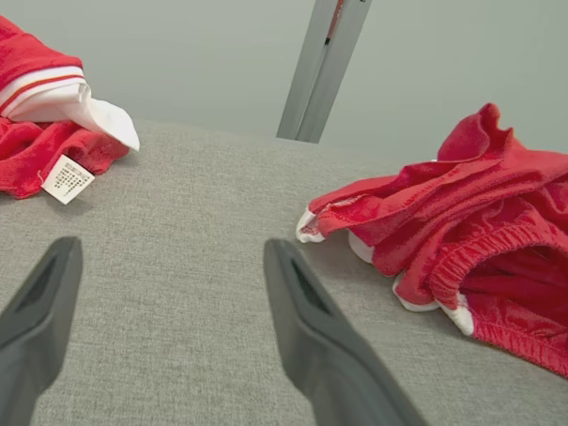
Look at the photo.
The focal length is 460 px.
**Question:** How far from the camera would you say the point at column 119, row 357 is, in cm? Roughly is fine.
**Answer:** Its depth is about 20cm.

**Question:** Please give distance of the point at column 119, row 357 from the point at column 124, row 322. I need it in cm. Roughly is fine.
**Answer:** Just about 2cm.

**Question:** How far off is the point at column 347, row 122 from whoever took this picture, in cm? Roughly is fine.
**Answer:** The point at column 347, row 122 sits about 81cm away.

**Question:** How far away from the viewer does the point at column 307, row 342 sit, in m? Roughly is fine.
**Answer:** The depth is 0.08m.

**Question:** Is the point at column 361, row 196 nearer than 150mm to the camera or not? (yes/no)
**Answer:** No.

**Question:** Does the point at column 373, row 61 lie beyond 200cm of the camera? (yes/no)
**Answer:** No.

